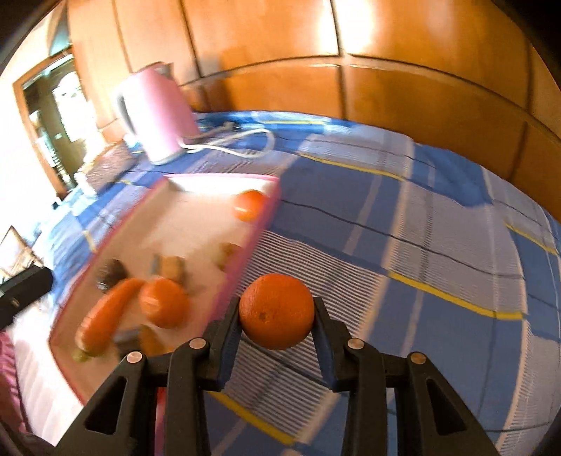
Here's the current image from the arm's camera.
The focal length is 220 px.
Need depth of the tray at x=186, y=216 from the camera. Maybe 26 cm.
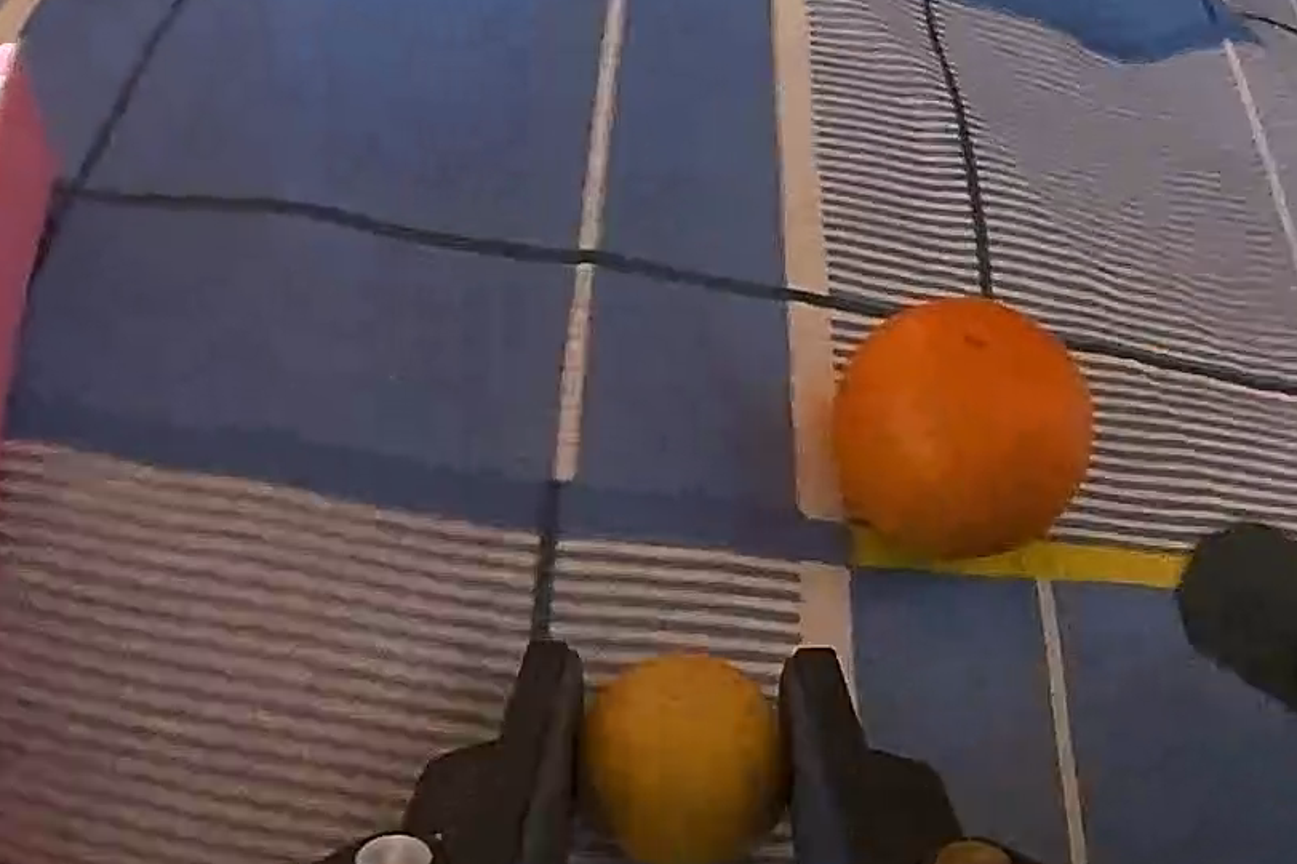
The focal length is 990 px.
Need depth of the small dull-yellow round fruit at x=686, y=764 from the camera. Maybe 10 cm.
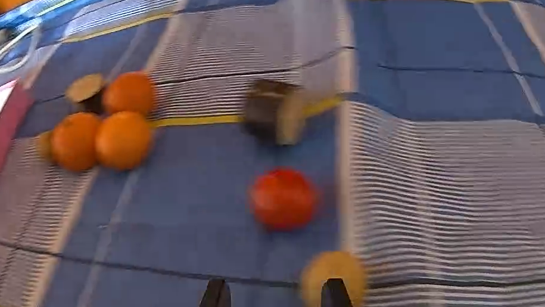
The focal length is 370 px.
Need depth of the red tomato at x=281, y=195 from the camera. Maybe 17 cm.
